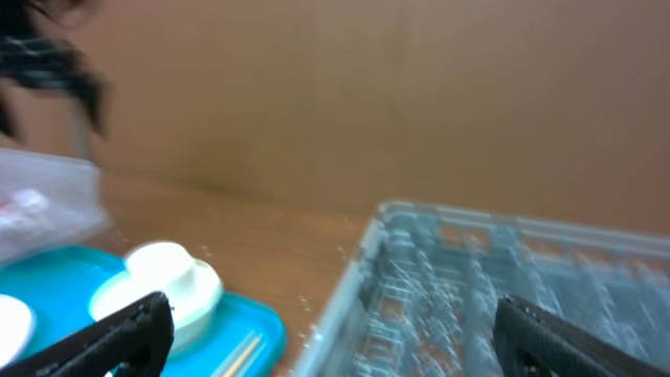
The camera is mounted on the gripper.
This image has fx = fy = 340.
remaining TCP advance to the small cup seen at (159, 261)?
Looks like 21.2 cm.
What lateral correction lines the TCP up with the small cup seen at (159, 261)?
17.9 cm to the left, approximately.
